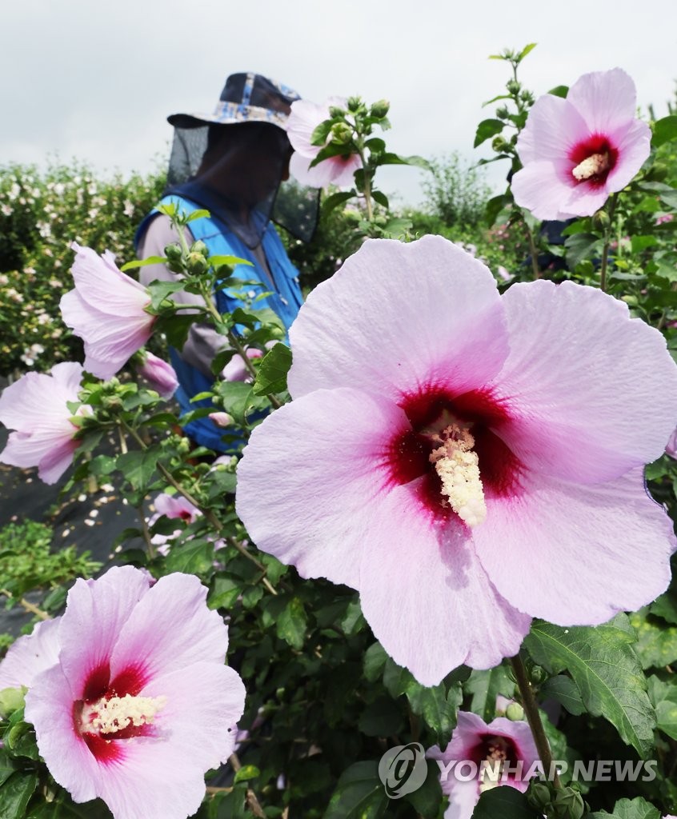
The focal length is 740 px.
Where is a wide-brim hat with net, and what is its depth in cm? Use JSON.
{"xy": [236, 113], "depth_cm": 165.2}
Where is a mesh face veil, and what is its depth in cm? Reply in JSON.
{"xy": [242, 161], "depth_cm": 165.4}
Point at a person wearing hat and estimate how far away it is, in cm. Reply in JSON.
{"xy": [238, 217], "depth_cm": 172.6}
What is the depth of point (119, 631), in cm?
79.0
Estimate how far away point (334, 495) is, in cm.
65.8
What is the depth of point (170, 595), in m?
0.79
